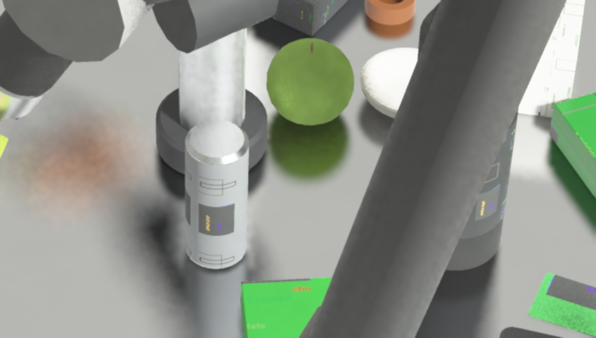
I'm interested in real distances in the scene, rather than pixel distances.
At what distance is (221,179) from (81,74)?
0.303m

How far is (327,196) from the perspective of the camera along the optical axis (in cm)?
206.7

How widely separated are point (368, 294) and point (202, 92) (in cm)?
48.5

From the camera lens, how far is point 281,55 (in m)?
2.100

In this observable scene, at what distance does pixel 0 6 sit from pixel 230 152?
1.385 feet

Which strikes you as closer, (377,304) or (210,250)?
(377,304)

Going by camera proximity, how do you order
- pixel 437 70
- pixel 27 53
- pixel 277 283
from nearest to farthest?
1. pixel 437 70
2. pixel 27 53
3. pixel 277 283

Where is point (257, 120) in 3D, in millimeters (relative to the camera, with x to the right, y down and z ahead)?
(-36, -44, 2084)

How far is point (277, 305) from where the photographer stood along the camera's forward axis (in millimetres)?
1937

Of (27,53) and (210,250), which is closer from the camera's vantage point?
(27,53)

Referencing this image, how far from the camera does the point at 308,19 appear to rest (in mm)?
2207

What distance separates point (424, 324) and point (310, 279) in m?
0.104

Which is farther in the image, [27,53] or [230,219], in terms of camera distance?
[230,219]

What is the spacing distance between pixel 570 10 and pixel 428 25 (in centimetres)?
31.7

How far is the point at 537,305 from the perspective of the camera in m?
1.982

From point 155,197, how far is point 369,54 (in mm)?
277

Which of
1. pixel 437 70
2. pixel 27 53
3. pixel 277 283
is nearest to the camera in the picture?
pixel 437 70

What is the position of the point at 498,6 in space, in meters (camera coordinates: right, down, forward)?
(0.118, -0.095, 1.366)

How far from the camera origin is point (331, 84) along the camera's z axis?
2084 mm

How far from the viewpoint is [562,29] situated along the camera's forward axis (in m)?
2.126

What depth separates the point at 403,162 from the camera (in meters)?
1.492

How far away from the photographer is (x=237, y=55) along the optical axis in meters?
2.011

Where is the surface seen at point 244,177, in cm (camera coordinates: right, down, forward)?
(-4.4, 0.7, 193.8)
